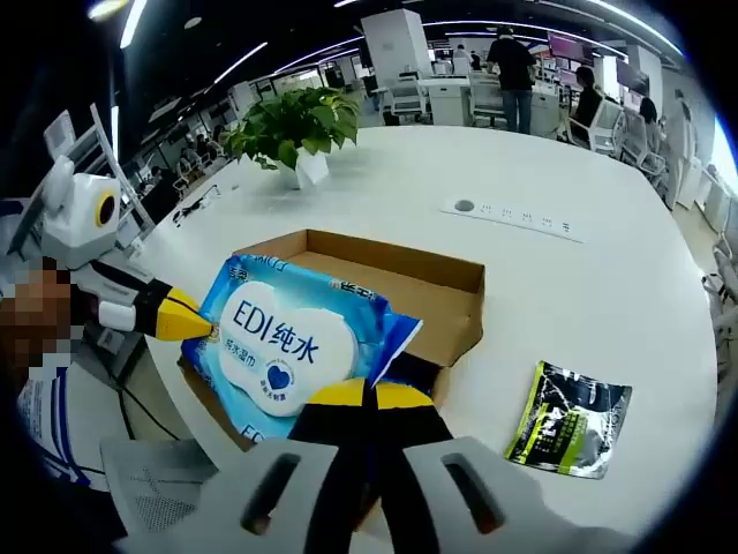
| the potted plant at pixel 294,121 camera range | 0.500 meters |
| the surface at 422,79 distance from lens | 3.765 meters |
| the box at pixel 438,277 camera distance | 0.316 meters |
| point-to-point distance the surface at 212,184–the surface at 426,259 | 1.438 meters |
